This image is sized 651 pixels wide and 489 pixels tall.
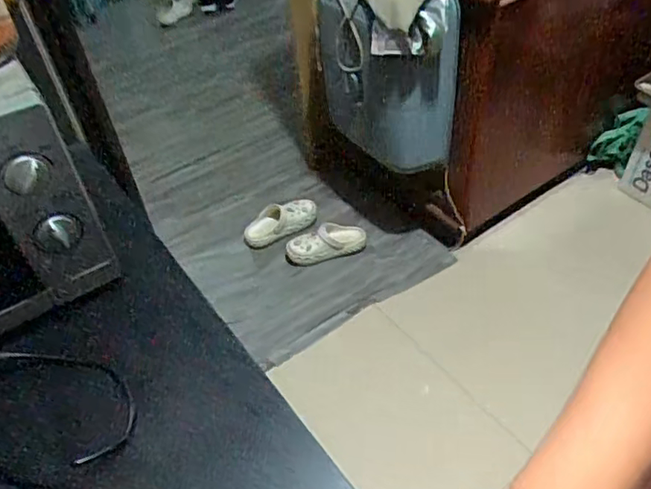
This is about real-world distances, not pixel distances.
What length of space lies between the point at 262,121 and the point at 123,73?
84.0 centimetres

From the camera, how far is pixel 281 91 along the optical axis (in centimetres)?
235.8

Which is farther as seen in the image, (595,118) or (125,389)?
(595,118)

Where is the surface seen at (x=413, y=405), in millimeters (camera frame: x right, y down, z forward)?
(296, 541, 1950)

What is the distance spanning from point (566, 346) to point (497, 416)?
0.341 m

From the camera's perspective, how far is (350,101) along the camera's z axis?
166.3 centimetres

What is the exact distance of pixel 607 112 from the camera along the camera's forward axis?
6.389 ft

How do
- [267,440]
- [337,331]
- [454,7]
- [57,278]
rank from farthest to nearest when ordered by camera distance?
[337,331], [454,7], [57,278], [267,440]

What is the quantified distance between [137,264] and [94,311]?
7.1cm

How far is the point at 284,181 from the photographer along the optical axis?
2104 mm

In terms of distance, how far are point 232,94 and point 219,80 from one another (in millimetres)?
112

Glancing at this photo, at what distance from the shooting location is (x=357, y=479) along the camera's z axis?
1925 millimetres

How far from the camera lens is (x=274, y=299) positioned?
70.24 inches

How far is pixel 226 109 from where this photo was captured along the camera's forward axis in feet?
8.303

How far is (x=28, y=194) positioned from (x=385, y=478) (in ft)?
5.538

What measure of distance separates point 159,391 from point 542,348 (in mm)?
1691

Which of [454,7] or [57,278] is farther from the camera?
[454,7]

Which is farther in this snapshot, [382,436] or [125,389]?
[382,436]

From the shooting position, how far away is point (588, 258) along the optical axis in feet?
6.376

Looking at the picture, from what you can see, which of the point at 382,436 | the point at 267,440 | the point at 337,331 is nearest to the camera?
the point at 267,440

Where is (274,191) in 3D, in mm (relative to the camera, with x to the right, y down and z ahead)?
(-188, -196, 2135)

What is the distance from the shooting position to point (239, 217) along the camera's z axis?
6.890 ft

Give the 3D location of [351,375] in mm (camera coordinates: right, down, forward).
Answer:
(84, 416, 1847)
